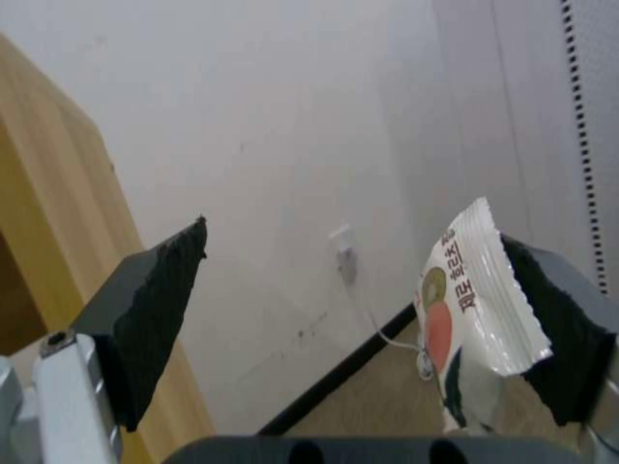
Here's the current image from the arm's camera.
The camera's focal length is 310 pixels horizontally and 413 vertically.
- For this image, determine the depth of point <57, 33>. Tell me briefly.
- Looking through the camera, point <57, 33> is about 75 cm away.
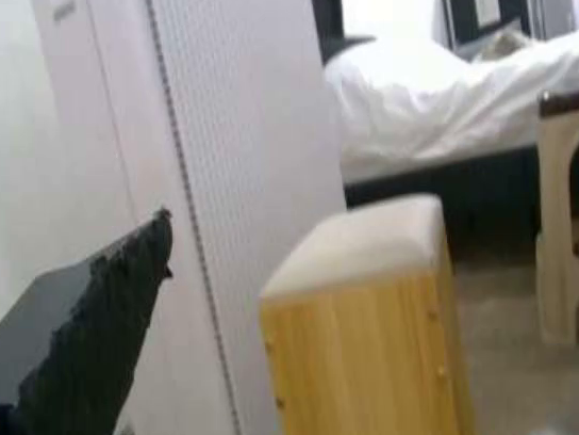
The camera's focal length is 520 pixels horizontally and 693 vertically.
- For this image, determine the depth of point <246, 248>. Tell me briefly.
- Looking through the camera, point <246, 248> is about 100 cm away.
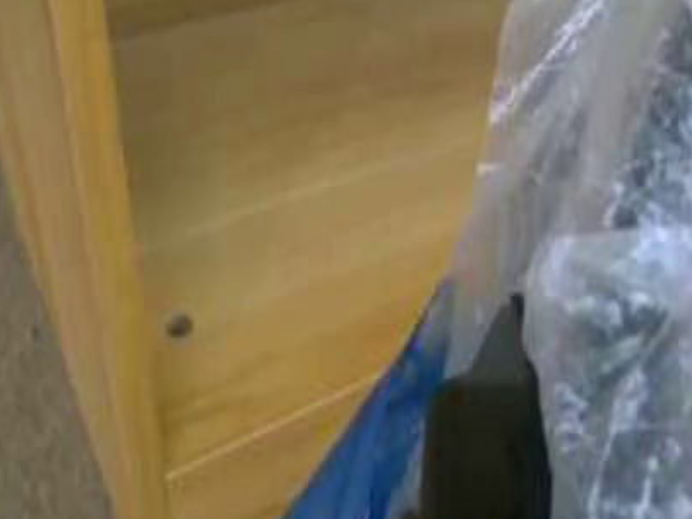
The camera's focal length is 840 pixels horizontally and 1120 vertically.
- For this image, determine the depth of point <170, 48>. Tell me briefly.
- Looking through the camera, point <170, 48> is about 63 cm away.
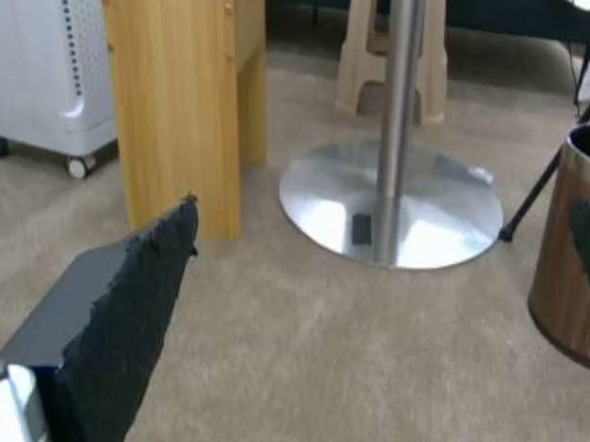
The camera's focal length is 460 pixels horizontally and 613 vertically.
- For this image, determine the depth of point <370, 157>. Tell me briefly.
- Looking through the camera, point <370, 157> is about 128 cm away.
